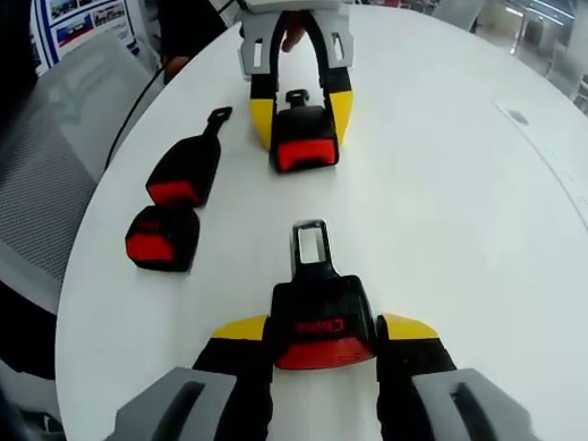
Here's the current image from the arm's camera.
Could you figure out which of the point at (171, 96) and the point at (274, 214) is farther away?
the point at (171, 96)
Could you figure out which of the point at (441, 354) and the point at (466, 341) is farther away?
the point at (466, 341)
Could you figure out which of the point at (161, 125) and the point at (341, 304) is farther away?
the point at (161, 125)
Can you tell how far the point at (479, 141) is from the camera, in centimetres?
approx. 21.7 cm
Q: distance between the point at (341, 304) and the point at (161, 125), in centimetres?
approx. 36.9 cm
